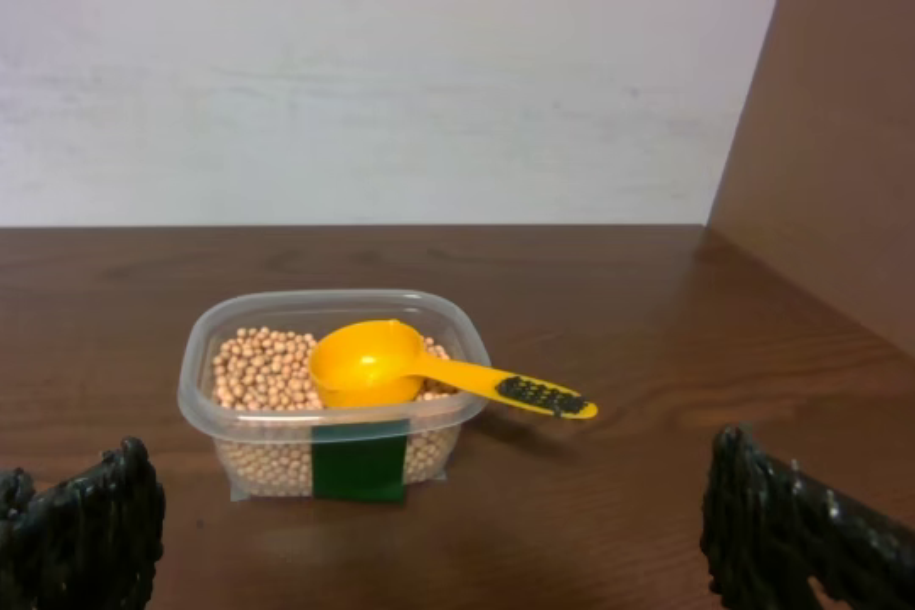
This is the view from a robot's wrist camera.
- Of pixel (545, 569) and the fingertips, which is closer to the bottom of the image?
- Pixel (545, 569)
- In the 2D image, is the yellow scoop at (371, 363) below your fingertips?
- No
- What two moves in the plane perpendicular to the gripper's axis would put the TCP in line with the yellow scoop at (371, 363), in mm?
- Left by 28 millimetres, then down by 82 millimetres
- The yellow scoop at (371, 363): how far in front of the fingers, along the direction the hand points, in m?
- Approximately 0.184 metres
